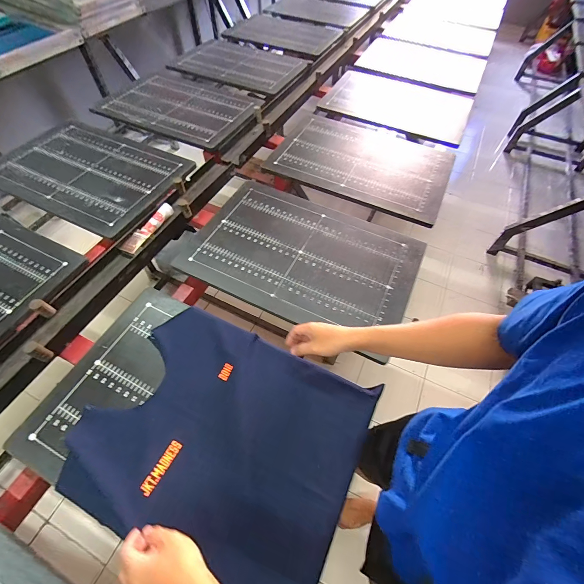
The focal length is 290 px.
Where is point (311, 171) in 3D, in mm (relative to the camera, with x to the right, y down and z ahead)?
(70, -422, 1033)

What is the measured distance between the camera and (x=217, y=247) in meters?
0.826

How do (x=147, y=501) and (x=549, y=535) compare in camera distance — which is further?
(x=147, y=501)

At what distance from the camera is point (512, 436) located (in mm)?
278

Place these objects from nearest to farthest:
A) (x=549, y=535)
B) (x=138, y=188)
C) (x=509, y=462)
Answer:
(x=549, y=535), (x=509, y=462), (x=138, y=188)

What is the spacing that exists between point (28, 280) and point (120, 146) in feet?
2.051

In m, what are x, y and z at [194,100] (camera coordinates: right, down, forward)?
(-0.439, -0.858, 1.318)

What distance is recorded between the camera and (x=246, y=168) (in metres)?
1.174

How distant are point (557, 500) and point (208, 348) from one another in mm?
575

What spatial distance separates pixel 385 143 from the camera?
1.191 m

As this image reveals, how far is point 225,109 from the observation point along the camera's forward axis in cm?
128.8

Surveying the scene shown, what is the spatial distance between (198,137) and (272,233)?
0.576 meters

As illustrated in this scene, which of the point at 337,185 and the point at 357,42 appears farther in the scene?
the point at 357,42

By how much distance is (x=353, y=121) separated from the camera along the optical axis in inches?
47.98

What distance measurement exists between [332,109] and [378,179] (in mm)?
522

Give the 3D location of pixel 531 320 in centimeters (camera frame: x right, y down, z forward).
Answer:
(29.4, 3.5, 36.1)

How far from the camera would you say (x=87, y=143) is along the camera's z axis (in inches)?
43.70

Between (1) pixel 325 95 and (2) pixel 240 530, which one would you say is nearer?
(2) pixel 240 530

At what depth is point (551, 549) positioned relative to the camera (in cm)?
20.5

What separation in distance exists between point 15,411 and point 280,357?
1632 millimetres

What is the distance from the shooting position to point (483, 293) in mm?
1869

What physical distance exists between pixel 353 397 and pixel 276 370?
169 mm

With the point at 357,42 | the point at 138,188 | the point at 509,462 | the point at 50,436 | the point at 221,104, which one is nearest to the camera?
the point at 509,462
